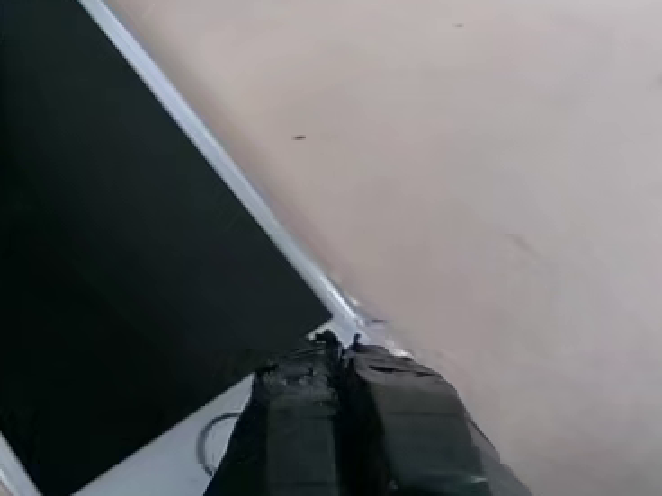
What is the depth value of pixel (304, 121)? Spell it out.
twelve centimetres
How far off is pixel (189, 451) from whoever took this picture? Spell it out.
ten centimetres
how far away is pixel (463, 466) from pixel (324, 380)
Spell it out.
two centimetres
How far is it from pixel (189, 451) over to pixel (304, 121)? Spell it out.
six centimetres
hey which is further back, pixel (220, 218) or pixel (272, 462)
pixel (220, 218)
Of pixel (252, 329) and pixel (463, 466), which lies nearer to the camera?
pixel (463, 466)
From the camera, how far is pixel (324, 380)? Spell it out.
eight centimetres
